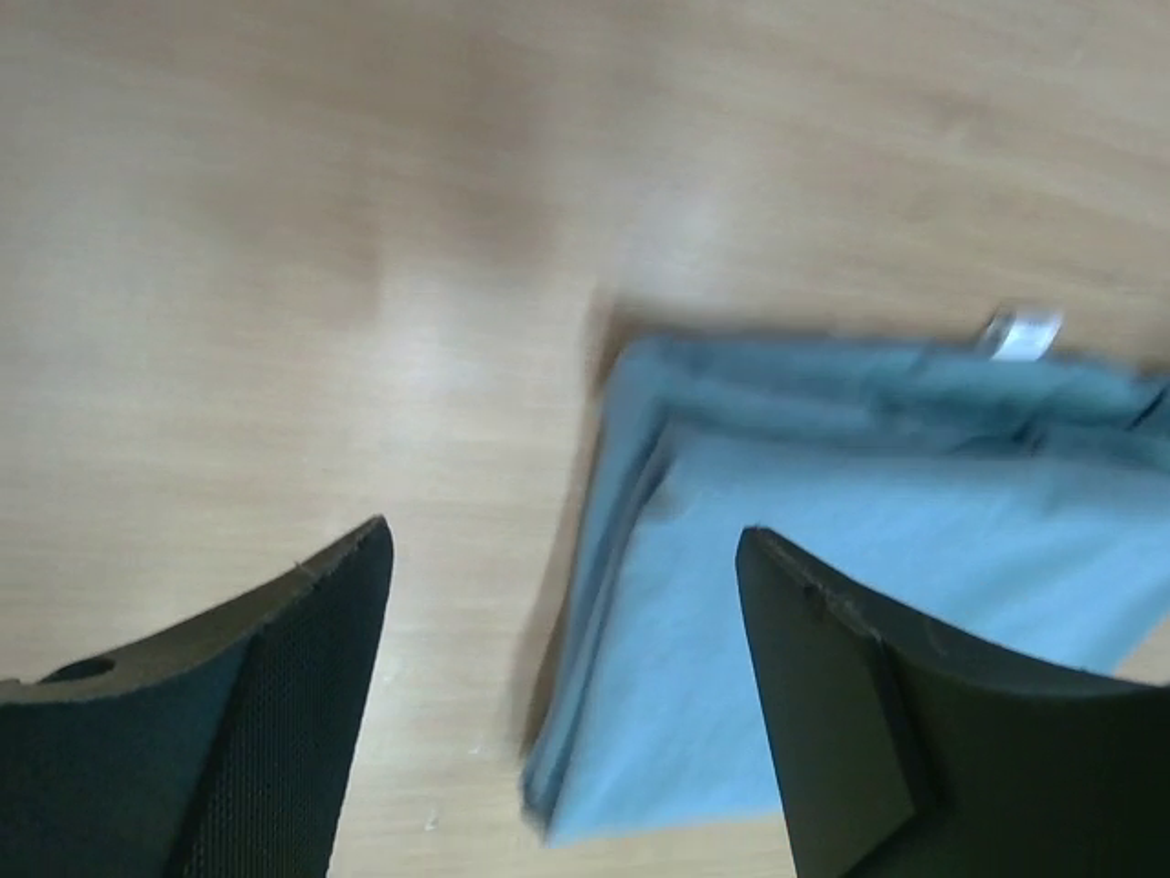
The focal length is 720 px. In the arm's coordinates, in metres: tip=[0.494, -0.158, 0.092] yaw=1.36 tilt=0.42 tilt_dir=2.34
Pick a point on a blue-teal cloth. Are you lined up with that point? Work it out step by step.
Blue-teal cloth: pixel (989, 492)
Going straight down, the gripper lands at: (512, 382)
Offset right in the image ~ 0.139 m
Offset up in the image ~ -0.032 m
Image right, in the arm's axes = (cos(yaw), sin(yaw)) = (cos(1.36), sin(1.36)) = (0.209, 0.978)
Image up, in the arm's axes = (-sin(yaw), cos(yaw)) = (-0.978, 0.209)
Move = offset right * image right + offset up * image up = 0.139 * (0.209, 0.978) + (-0.032) * (-0.978, 0.209) = (0.060, 0.129) m
Goal = tip + move = (0.494, -0.158) + (0.060, 0.129) = (0.554, -0.029) m
Distance to move = sqrt(0.060**2 + 0.129**2) = 0.142 m
Lined up (within 0.02 m)? 0.142 >= 0.02, so no
